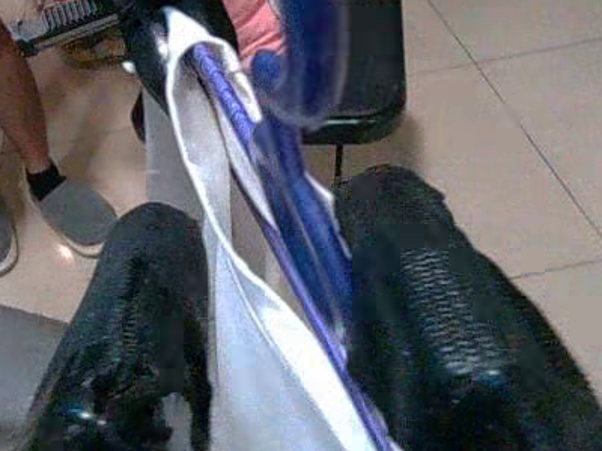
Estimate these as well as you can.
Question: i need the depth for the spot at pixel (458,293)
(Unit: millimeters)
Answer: The spot at pixel (458,293) sits about 65 millimeters away.

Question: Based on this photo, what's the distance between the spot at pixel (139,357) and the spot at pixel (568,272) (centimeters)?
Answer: Straight line: 107.9 centimeters.

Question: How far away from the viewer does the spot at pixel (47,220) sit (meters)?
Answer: That's 1.115 meters.

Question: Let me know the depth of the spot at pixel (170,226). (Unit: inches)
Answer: Roughly 3.4 inches from the viewpoint.

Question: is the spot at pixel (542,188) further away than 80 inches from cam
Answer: No

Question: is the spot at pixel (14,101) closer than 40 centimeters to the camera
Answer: No

